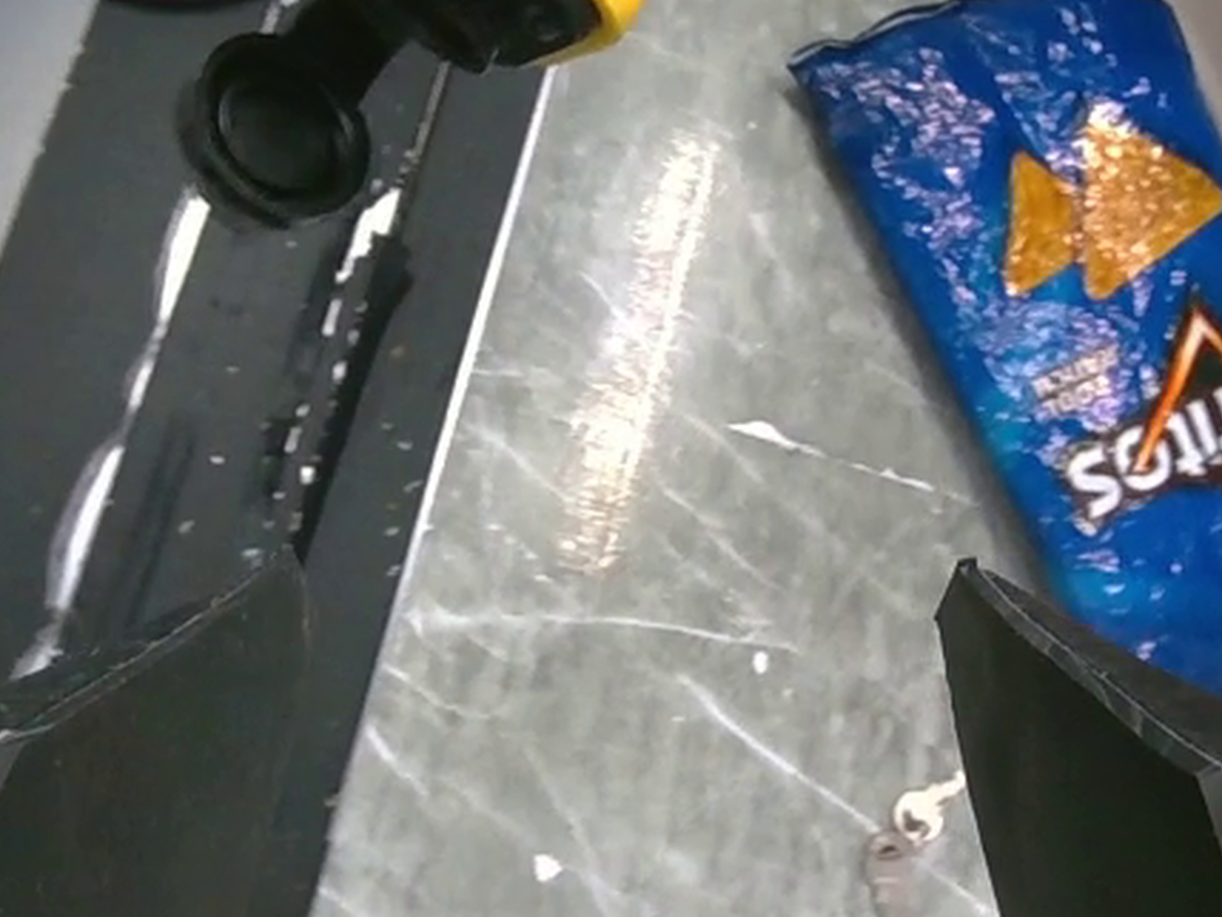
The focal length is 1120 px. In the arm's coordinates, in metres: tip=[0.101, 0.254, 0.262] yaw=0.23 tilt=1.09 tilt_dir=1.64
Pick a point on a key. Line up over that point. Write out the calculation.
Key: at (887, 850)
Going straight down, the gripper lands at: (440, 641)
Offset right in the picture: about 0.169 m
Offset up in the picture: about -0.076 m
Picture right, in the arm's axes = (cos(yaw), sin(yaw)) = (cos(0.23), sin(0.23)) = (0.974, 0.228)
Picture up, in the arm's axes = (-sin(yaw), cos(yaw)) = (-0.228, 0.974)
Move = offset right * picture right + offset up * picture up = 0.169 * (0.974, 0.228) + (-0.076) * (-0.228, 0.974) = (0.182, -0.035) m
Goal = tip + move = (0.101, 0.254) + (0.182, -0.035) = (0.283, 0.219) m
Distance to move = sqrt(0.182^2 + (-0.035)^2) = 0.185 m
Lined up to begin with (within 0.02 m)? 0.185 >= 0.02, so no
